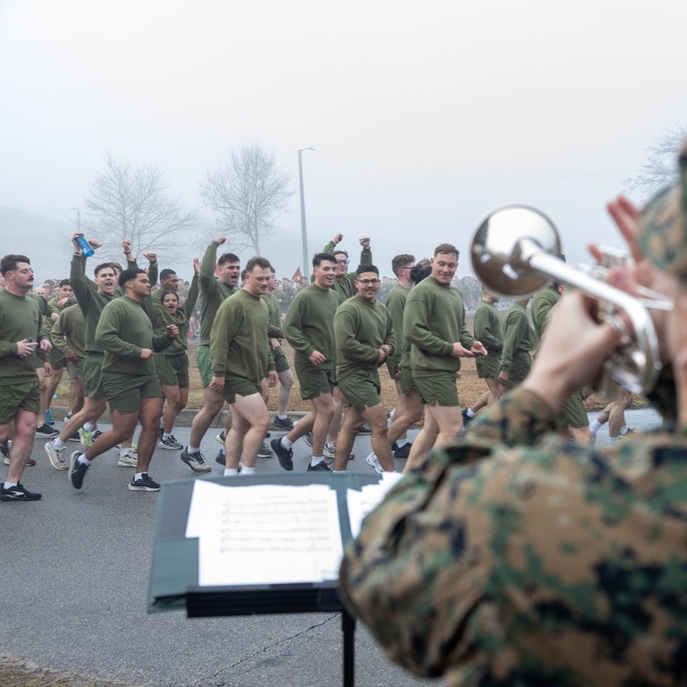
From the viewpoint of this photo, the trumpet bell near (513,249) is 1818 millimetres away.
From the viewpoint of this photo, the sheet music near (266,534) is 1994 millimetres away.
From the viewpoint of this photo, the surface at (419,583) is 1548 millimetres away.
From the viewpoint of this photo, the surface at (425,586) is 1547 millimetres away.
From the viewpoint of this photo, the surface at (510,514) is 1528 millimetres away.
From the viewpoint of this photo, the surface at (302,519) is 2019 millimetres away.
